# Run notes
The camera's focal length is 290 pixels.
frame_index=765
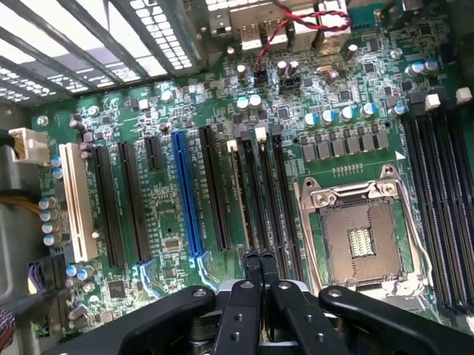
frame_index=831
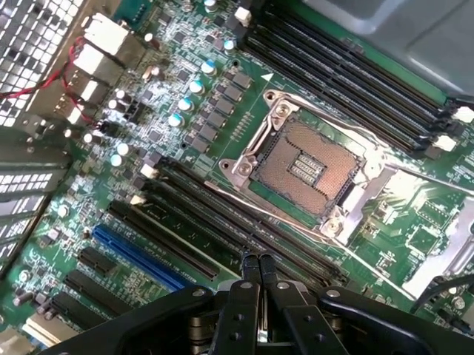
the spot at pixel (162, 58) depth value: 0.20 m
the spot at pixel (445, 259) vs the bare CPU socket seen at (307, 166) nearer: the spot at pixel (445, 259)
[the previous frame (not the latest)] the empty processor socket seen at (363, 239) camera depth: 0.21 m
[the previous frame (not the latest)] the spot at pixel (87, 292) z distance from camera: 0.22 m
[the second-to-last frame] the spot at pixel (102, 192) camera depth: 0.21 m
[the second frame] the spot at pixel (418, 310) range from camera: 0.19 m
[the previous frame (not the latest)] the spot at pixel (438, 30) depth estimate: 0.21 m
